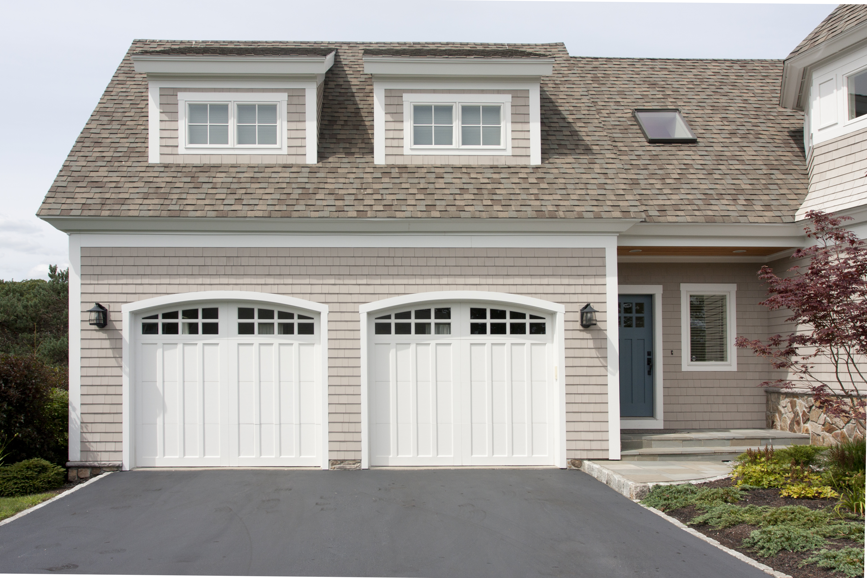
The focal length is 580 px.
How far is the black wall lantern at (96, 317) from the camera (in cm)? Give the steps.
Edges: (98, 303), (98, 328)
True size: about 31.7 cm
Apparent size = 328 - 303 = 25 px
Depth = focal length * true size / apparent size = 580 * 31.7 / 25 = 735.4 cm
